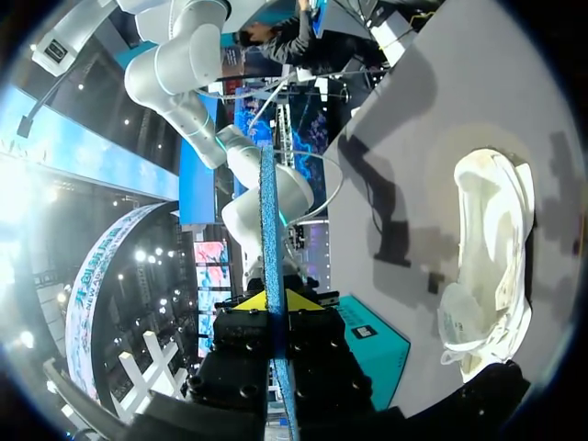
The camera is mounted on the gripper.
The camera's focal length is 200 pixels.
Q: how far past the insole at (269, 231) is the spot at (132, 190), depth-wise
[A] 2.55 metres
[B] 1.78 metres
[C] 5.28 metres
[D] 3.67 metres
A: D
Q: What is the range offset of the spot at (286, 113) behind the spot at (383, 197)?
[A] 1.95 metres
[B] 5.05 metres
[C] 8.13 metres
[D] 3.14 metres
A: A
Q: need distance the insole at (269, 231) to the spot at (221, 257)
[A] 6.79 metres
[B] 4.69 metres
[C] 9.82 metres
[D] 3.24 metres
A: A
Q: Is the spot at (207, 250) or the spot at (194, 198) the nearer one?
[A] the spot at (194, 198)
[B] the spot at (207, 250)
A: A
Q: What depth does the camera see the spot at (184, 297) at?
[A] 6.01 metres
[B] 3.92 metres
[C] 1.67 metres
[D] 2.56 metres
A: A
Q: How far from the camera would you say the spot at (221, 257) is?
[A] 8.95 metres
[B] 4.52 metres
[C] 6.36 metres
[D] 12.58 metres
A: C
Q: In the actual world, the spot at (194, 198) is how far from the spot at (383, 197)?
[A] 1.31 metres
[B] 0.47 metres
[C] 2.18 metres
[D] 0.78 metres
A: C
